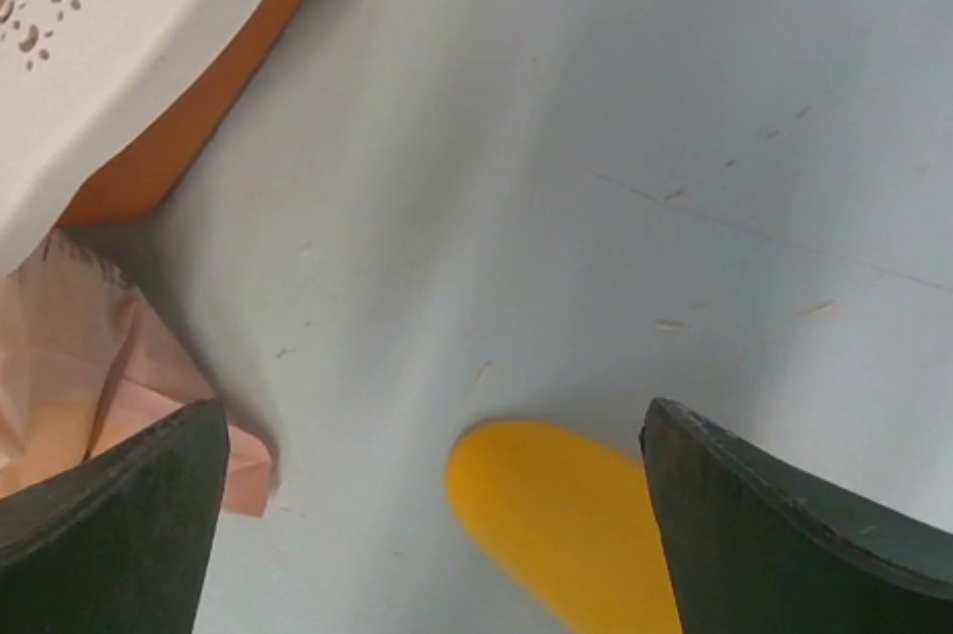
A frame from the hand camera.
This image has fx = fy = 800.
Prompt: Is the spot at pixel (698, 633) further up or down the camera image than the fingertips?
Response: down

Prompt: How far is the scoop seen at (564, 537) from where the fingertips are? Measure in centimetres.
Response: 12.1 cm

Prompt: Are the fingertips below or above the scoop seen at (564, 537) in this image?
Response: above

